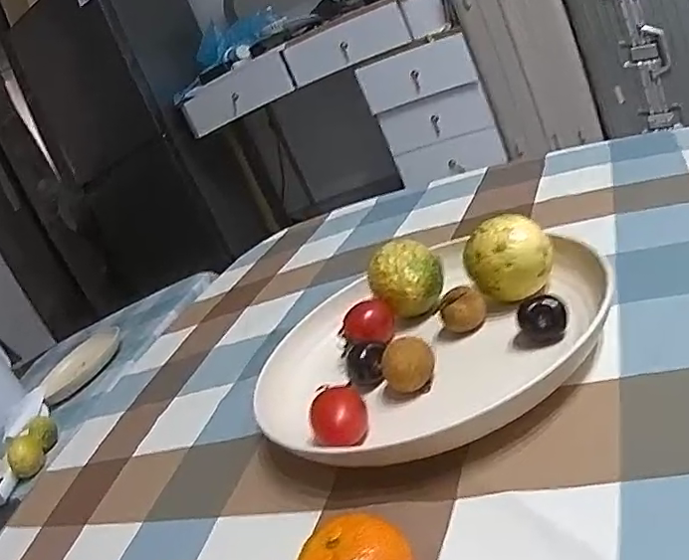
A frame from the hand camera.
Tell me the distance from the viewpoint to the spot at pixel (361, 178).
Options: 1.4 m | 0.8 m | 2.5 m | 4.5 m
2.5 m
So how far is the spot at pixel (680, 201) from the spot at pixel (71, 253)?
Options: 4.3 m | 1.8 m | 1.1 m | 2.8 m
2.8 m
How far from the camera would you say the spot at pixel (464, 96) is?
Options: 1.8 m | 0.7 m | 1.1 m
1.8 m
